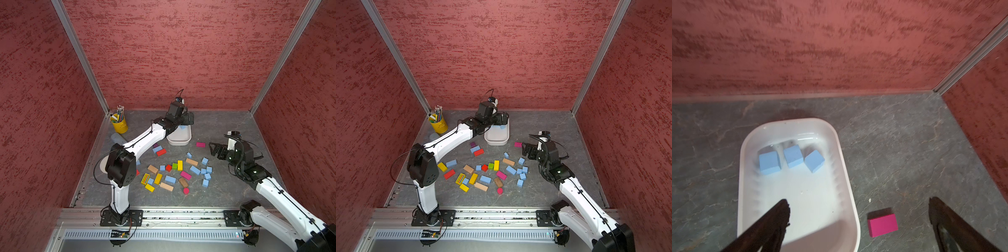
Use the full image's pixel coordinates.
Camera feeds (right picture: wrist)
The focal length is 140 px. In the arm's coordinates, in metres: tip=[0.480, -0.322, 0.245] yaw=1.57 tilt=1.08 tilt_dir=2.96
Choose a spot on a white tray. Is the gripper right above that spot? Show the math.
White tray: pixel (799, 121)
Spot straight below the gripper: (822, 217)
Error right in the image ~ -0.073 m
Error up in the image ~ 0.153 m
Image right, in the arm's axes = (cos(yaw), sin(yaw)) = (cos(1.57), sin(1.57)) = (0.001, 1.000)
Image up, in the arm's axes = (-sin(yaw), cos(yaw)) = (-1.000, 0.001)
Move = error right * image right + error up * image up = -0.073 * (0.001, 1.000) + 0.153 * (-1.000, 0.001) = (-0.153, -0.073) m
Goal = tip + move = (0.480, -0.322) + (-0.153, -0.073) = (0.327, -0.395) m
Distance to move = sqrt((-0.153)**2 + (-0.073)**2) = 0.170 m
Lined up (within 0.02 m)? 0.170 >= 0.02, so no
